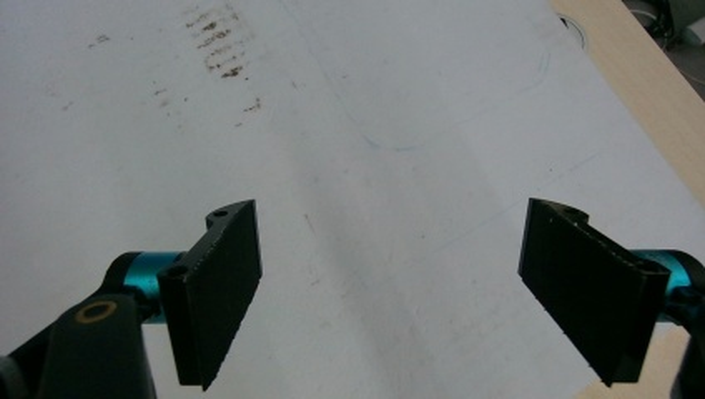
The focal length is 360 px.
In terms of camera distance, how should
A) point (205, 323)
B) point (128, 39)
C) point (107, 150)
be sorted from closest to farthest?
point (205, 323) → point (107, 150) → point (128, 39)

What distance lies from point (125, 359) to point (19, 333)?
0.25m

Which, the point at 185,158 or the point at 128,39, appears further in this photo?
the point at 128,39

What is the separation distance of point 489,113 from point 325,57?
5.30 inches

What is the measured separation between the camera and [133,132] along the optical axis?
0.26m

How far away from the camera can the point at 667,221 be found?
26.5 centimetres

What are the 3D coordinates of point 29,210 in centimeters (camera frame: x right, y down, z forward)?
(-21.6, 0.8, 24.0)

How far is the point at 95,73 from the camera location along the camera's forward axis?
0.27 metres

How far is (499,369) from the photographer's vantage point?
0.23m

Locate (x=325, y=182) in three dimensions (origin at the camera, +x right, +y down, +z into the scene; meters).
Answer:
(-0.019, -0.012, 0.256)

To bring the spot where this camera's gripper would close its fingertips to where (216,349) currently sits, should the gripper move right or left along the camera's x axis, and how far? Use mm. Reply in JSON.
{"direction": "left", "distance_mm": 37}

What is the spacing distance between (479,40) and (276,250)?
23.0cm

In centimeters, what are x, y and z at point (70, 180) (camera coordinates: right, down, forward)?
(-19.3, -1.3, 24.6)

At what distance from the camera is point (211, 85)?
0.885ft

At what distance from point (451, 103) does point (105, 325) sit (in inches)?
10.47

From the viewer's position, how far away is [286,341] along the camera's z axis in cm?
22.9

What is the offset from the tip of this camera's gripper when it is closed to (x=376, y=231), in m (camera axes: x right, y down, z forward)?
(0.008, 0.016, 0.137)

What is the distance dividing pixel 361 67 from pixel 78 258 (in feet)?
0.78

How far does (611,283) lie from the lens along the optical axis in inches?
2.73

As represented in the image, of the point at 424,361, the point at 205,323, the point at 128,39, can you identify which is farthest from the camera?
the point at 128,39

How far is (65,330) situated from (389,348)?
203mm

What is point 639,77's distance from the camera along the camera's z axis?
1.047ft

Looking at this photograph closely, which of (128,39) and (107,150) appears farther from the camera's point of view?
(128,39)

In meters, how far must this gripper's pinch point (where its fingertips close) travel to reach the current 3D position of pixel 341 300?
0.14

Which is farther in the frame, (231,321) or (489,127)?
(489,127)

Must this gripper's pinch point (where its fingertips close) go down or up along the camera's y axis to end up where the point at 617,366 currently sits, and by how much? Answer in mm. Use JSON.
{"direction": "down", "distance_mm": 25}

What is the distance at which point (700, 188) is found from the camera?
0.971 feet
